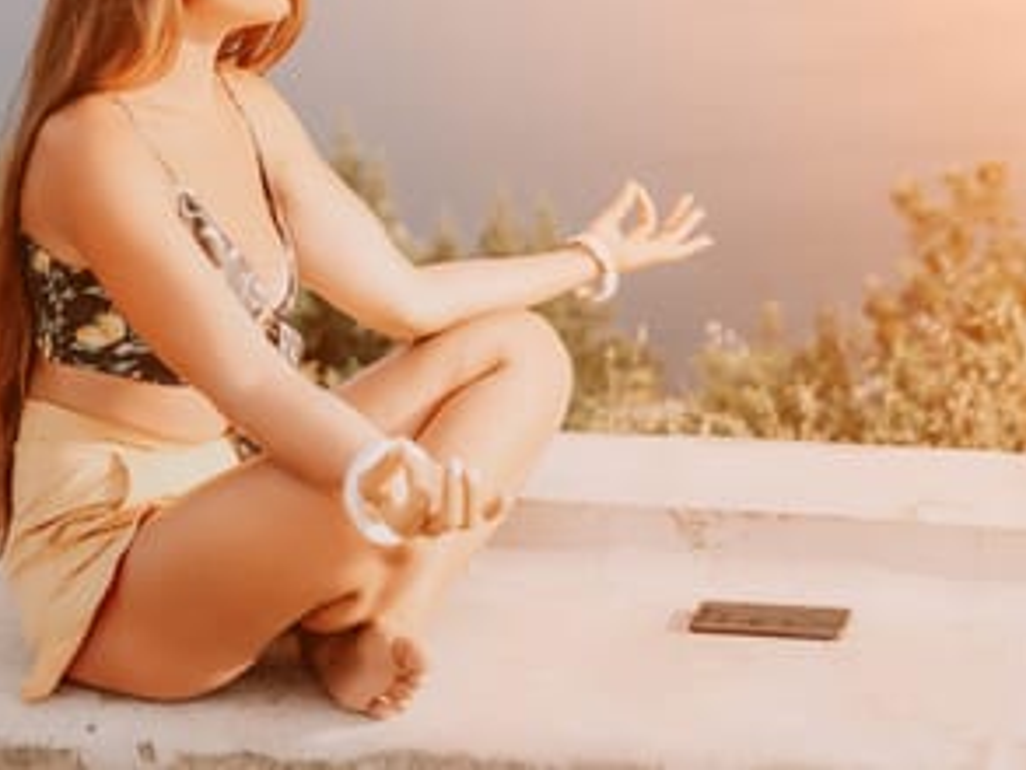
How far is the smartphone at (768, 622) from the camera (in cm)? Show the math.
Opposite edges: (689, 617), (847, 625)
Real size across the view ≈ 18.4 cm
Size in pixels = √((847 - 689)² + (625 - 617)²) = 158 px
Focal length ≈ 2670 px
Distance = focal length · real size / size in pixels = 2670 · 18.4 / 158 = 310.9 cm
